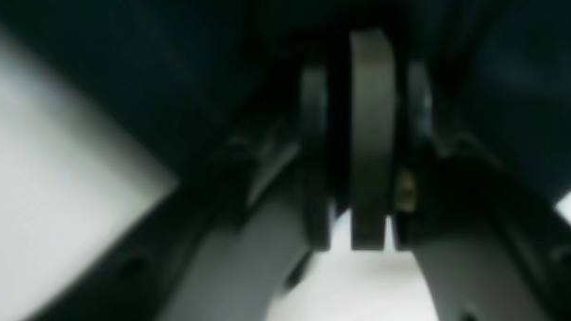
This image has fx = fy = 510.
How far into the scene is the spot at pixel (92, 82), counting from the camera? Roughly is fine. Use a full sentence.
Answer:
The spot at pixel (92, 82) is at a depth of 13 cm.
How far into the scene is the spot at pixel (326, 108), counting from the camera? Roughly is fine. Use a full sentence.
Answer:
The spot at pixel (326, 108) is at a depth of 9 cm.
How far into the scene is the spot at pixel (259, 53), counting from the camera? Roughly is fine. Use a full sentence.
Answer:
The spot at pixel (259, 53) is at a depth of 12 cm.
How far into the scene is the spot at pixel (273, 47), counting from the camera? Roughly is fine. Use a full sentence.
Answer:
The spot at pixel (273, 47) is at a depth of 11 cm.
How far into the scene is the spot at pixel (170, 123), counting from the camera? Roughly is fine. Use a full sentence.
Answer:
The spot at pixel (170, 123) is at a depth of 12 cm.
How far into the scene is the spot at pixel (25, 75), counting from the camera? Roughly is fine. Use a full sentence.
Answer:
The spot at pixel (25, 75) is at a depth of 14 cm.
